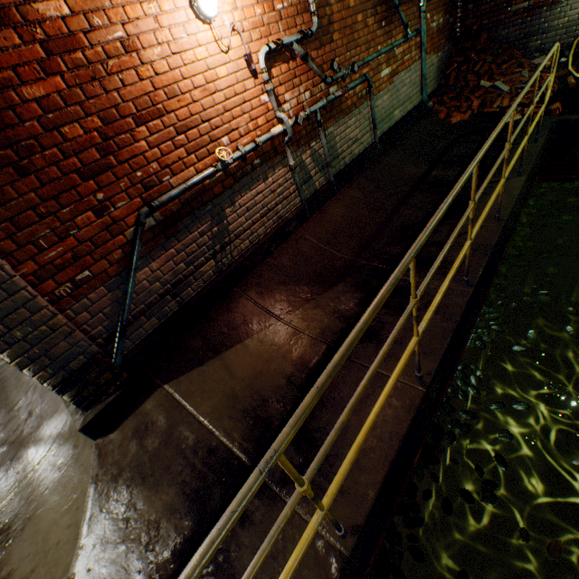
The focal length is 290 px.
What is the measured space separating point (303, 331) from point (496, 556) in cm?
539

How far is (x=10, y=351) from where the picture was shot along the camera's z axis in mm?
2016

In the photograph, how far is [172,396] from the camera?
273 cm

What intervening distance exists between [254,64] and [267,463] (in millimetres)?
3724

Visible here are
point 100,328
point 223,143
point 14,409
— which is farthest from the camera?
point 14,409

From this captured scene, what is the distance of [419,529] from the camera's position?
15.1 feet

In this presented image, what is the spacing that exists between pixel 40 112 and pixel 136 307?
161 centimetres

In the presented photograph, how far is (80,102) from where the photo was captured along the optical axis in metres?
2.14

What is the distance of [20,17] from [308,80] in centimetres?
293

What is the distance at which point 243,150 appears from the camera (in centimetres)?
316

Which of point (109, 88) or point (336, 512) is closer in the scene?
point (336, 512)

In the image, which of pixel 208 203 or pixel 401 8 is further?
pixel 401 8

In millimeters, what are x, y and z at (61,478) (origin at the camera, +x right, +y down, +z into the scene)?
(-1997, 1656, 2541)

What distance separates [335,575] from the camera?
67.4 inches

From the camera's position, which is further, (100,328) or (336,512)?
(100,328)

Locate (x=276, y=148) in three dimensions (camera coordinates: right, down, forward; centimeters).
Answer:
(-16, -176, 362)

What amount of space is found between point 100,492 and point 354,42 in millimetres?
6110

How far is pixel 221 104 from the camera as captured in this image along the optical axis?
2.96 metres

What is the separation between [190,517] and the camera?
6.81ft

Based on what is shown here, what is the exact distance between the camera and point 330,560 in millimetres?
1770

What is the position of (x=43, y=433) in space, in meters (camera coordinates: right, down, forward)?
(-2.56, 1.50, 3.02)

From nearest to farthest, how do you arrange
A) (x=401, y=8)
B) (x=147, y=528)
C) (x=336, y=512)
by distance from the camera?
1. (x=336, y=512)
2. (x=147, y=528)
3. (x=401, y=8)

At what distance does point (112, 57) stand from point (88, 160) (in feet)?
2.65
